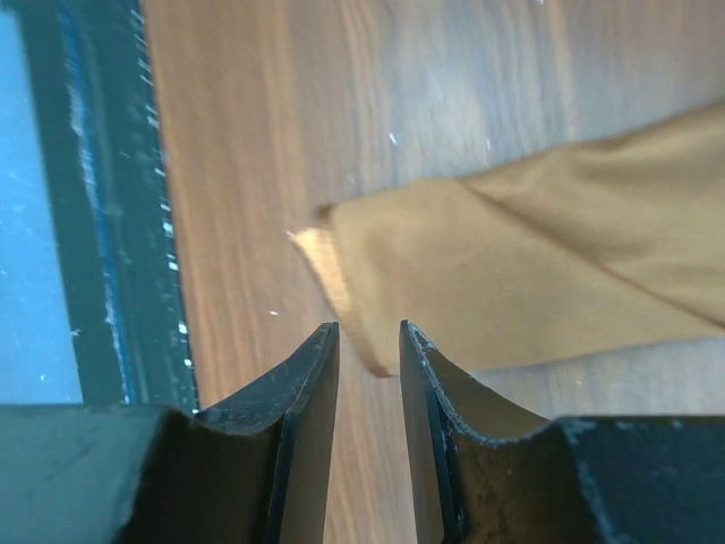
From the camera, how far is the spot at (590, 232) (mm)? Around 179mm.
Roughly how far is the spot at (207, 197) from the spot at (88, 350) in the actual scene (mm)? I'd say 162mm.
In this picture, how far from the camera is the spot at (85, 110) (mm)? 299mm, roughly.
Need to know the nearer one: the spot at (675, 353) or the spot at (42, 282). Should be the spot at (675, 353).
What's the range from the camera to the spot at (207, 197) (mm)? Roughly 273mm from the viewpoint.
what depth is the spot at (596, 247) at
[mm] The spot at (596, 247) sits about 179mm away.
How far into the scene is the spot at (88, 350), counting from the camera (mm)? The depth is 330mm.
